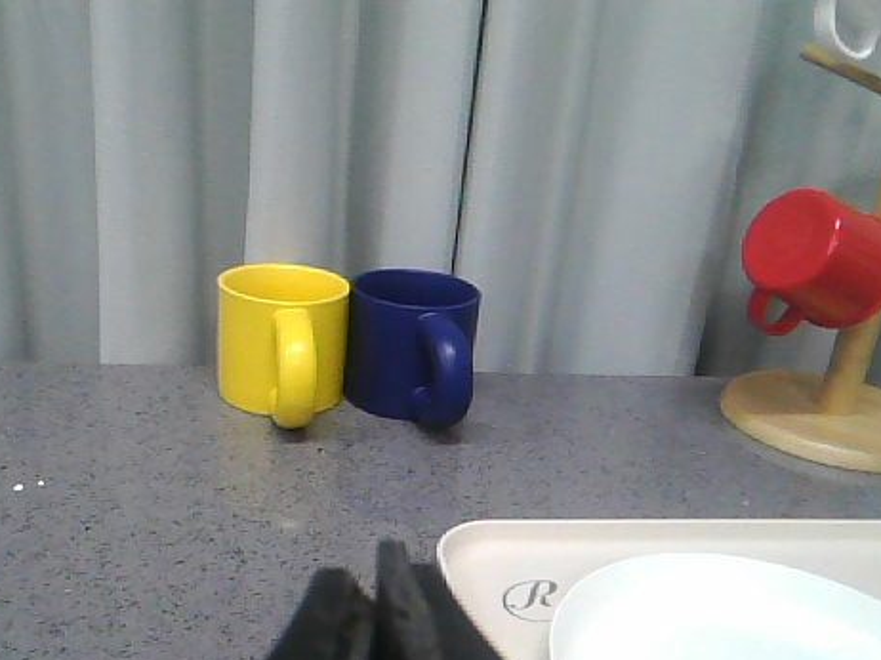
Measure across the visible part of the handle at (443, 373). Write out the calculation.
Actual span: about 7.0 cm
Endpoints: (443, 315), (443, 426)
Apparent span = 426 - 315 = 111 px
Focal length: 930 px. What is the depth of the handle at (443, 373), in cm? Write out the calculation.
Distance from the camera = focal length * actual span / apparent span = 930 * 7.0 / 111 = 58.6 cm
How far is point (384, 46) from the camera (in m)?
0.62
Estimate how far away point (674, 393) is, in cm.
70.3
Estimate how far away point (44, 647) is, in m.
0.40
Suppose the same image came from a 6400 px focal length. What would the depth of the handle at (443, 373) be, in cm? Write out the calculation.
Distance from the camera = focal length * actual span / apparent span = 6400 * 7.0 / 111 = 403.6 cm
